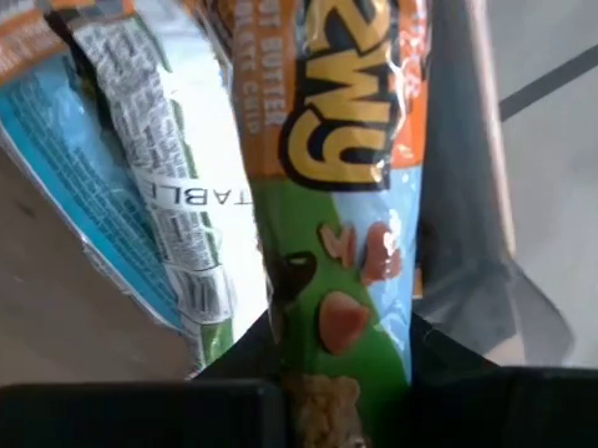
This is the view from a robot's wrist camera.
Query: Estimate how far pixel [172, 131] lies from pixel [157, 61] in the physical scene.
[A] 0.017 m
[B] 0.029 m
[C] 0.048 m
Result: [A]
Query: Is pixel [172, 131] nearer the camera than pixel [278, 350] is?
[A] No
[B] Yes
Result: [A]
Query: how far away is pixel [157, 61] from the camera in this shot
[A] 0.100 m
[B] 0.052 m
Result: [A]
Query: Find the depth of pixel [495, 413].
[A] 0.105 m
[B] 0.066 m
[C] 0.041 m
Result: [C]
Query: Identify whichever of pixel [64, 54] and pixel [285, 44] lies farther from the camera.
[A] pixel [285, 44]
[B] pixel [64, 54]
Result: [B]
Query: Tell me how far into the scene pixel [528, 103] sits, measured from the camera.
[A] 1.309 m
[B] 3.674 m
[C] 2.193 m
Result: [A]
